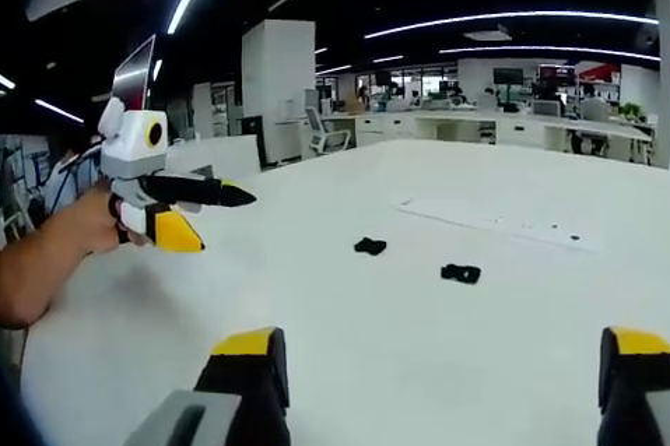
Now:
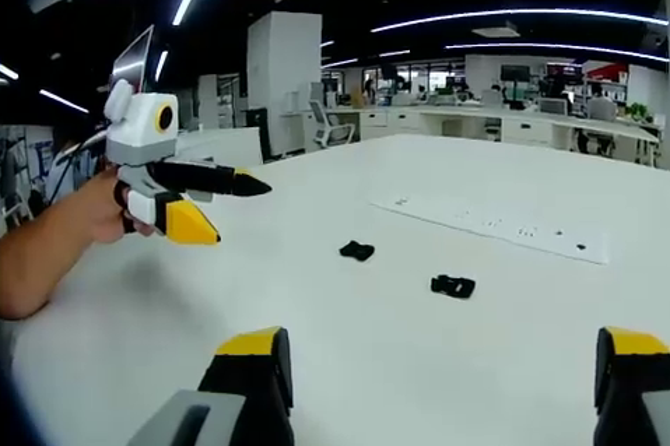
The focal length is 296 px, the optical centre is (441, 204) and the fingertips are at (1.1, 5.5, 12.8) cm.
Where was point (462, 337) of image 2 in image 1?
[467, 326]
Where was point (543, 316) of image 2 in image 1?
[544, 300]
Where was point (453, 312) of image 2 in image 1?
[460, 301]
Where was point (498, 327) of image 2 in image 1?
[504, 309]
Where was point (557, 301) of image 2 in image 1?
[557, 286]
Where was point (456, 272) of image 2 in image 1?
[463, 262]
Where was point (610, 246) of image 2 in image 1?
[604, 238]
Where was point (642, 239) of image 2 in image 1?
[634, 231]
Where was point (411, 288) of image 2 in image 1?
[423, 278]
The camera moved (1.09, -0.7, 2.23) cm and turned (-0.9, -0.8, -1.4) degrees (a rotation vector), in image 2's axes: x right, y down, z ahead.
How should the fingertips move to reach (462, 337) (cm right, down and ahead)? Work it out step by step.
Same point in image 1: (467, 326)
Lens distortion: too large to triangulate
Estimated depth ≈ 17.1 cm
Right of the camera ≈ 1.3 cm
Down from the camera ≈ 8.3 cm
From the fingertips = (right, down, depth) − fingertips = (1.3, 8.3, 17.1) − (1.1, 5.5, 12.8) = (0.2, 2.8, 4.3) cm
Between the fingers? no
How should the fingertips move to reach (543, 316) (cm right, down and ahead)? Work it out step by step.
Same point in image 1: (544, 300)
Lens distortion: too large to triangulate
Estimated depth ≈ 18.6 cm
Right of the camera ≈ 7.1 cm
Down from the camera ≈ 7.8 cm
From the fingertips = (right, down, depth) − fingertips = (7.1, 7.8, 18.6) − (1.1, 5.5, 12.8) = (6.0, 2.3, 5.8) cm
Between the fingers? no
